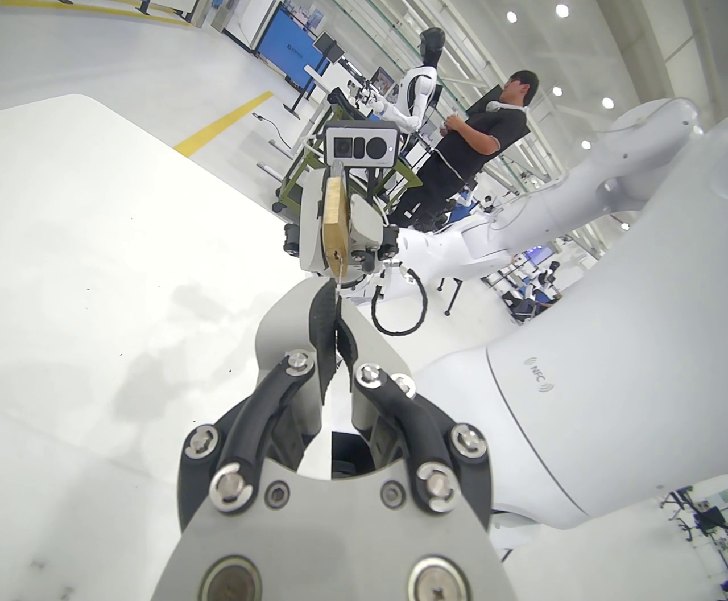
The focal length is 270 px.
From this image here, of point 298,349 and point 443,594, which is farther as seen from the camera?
point 298,349

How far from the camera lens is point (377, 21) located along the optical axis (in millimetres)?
4805

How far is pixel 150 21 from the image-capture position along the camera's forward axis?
2.781 metres

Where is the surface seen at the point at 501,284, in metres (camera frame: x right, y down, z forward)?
(3.019, -0.371, 5.184)

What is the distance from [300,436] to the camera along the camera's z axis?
0.092m

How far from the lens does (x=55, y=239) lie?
0.284 meters

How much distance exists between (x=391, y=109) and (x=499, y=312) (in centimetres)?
375.1

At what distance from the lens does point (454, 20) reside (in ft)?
14.741

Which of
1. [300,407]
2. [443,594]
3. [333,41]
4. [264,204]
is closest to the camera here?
[443,594]

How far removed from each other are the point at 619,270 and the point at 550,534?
2.668 m

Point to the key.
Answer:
[339,282]

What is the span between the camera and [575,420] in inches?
9.24

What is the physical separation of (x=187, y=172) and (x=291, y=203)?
1.526 m

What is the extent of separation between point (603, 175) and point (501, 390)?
0.994 ft

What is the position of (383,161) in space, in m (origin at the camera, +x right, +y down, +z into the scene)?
(0.033, -0.125, 0.237)

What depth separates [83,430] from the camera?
0.210 meters

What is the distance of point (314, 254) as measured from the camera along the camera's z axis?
158 mm

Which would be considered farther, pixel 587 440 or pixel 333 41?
pixel 333 41

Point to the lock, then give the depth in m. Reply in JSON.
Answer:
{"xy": [335, 222], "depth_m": 0.126}
